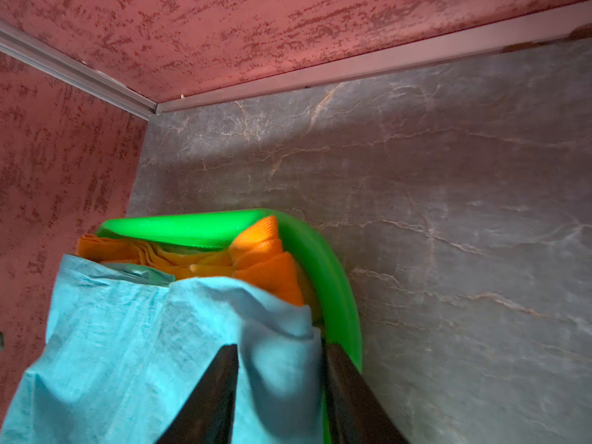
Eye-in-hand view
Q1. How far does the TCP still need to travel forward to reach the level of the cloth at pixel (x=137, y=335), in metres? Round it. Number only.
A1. 0.10

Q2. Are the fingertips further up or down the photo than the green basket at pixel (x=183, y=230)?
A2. down

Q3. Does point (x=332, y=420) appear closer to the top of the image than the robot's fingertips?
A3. no

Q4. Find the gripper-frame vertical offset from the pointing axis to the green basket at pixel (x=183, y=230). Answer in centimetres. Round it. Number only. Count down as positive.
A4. 2

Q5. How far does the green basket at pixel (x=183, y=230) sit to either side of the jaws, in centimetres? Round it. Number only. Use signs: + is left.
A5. 9

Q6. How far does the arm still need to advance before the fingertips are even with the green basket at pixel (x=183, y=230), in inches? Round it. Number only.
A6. 5

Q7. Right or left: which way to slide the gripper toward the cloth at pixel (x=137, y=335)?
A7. left

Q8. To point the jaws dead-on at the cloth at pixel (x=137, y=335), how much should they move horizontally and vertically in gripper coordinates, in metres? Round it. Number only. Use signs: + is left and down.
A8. (0.13, 0.11)

